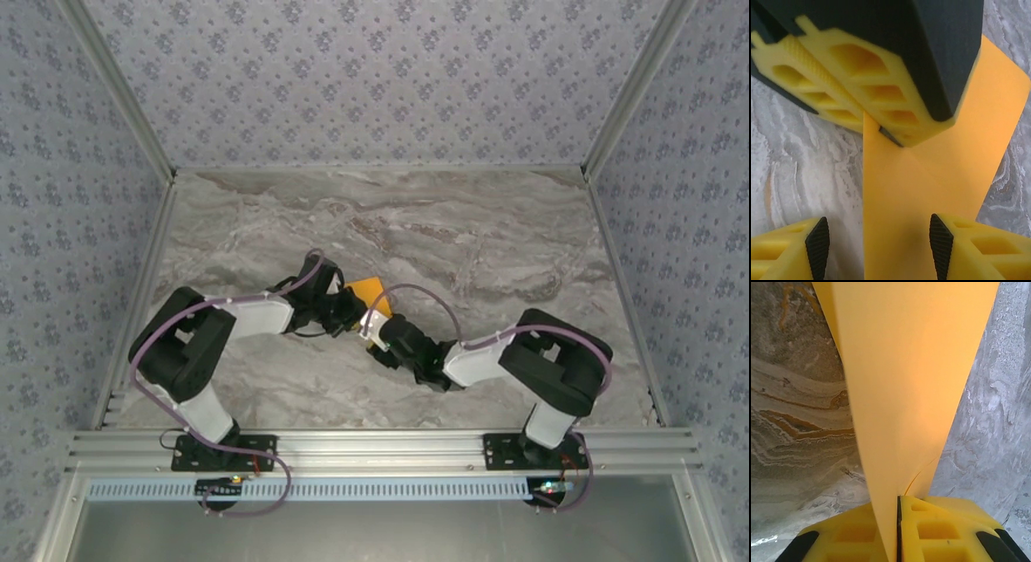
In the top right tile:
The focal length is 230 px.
Report the depth value at the spot at pixel x=776, y=189.
1. 0.048 metres
2. 0.094 metres
2

Find how much deeper the spot at pixel x=841, y=169 is than the spot at pixel x=821, y=229 in this image.
1. 0.016 metres
2. 0.026 metres
2

distance camera the paper at x=922, y=186
1. 0.107 metres
2. 0.170 metres
1

How far is the spot at pixel x=971, y=222 from where the picture was taken?
1. 0.375 metres
2. 0.803 metres
3. 0.175 metres
4. 0.082 metres
4

how far the spot at pixel x=776, y=189 from the paper at x=922, y=186
1. 0.677 metres
2. 0.142 metres
3. 0.310 metres
4. 0.065 metres
4

